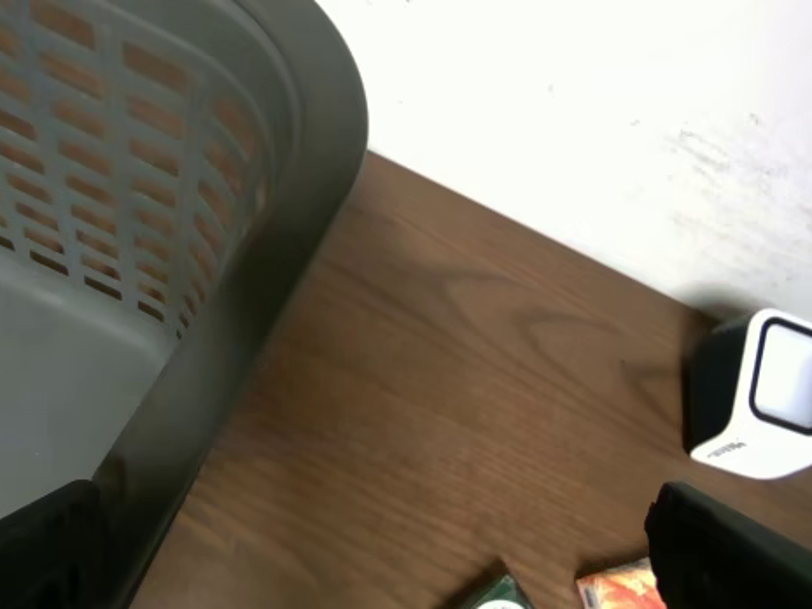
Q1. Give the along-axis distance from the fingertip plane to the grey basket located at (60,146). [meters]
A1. around 0.191 meters

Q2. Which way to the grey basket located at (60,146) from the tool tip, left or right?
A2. left

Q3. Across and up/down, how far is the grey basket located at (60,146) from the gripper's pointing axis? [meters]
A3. 0.139 meters left and 0.029 meters up

